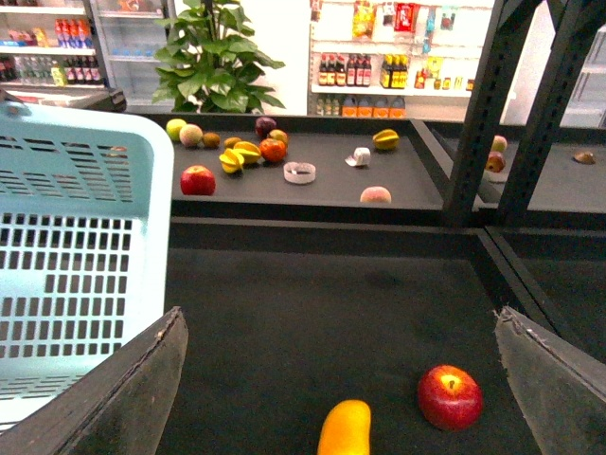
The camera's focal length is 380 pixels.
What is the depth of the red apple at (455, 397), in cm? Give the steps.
Real size ≈ 8.1 cm
Opposite edges: (418, 397), (482, 397)
Apparent size = 482 − 418 = 64 px
Distance from the camera = focal length × real size ÷ apparent size = 380 × 8.1 ÷ 64 = 48.1 cm
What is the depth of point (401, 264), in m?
0.803
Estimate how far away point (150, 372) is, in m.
0.079
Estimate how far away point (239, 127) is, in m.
1.510
